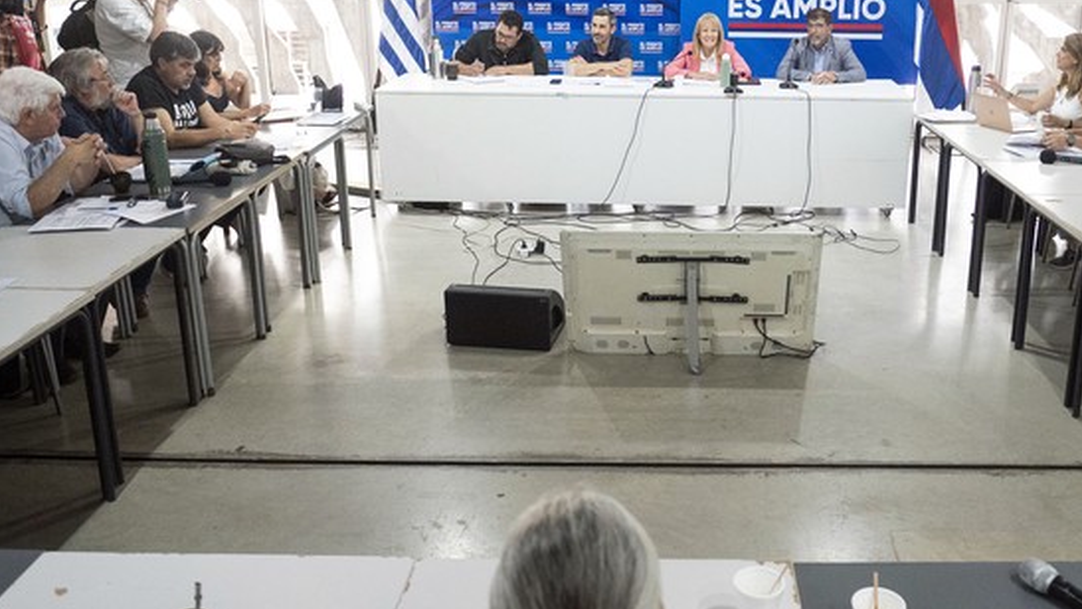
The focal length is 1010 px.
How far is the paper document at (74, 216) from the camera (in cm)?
372.7
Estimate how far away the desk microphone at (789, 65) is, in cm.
687.9
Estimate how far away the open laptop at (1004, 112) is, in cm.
591.0
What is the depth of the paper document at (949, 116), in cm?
632.2
